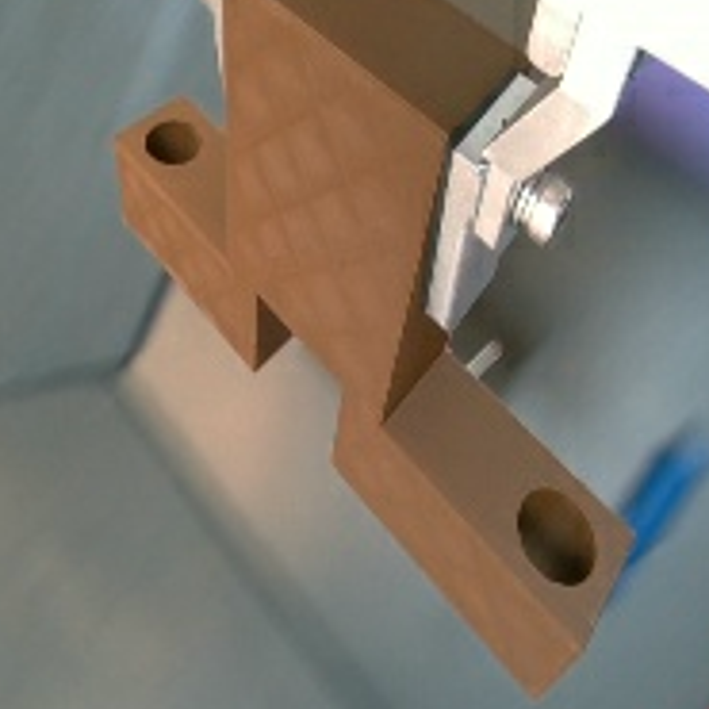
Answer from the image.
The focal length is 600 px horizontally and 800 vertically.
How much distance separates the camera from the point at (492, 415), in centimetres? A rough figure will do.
Maybe 16 cm.
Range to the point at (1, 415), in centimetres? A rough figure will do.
50 cm, roughly.
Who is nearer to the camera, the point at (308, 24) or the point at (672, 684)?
Should be the point at (308, 24).
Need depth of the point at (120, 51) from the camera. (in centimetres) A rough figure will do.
It's 40 cm away.
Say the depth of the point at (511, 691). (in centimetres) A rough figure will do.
Approximately 41 cm.
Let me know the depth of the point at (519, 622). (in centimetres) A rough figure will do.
15 cm or so.
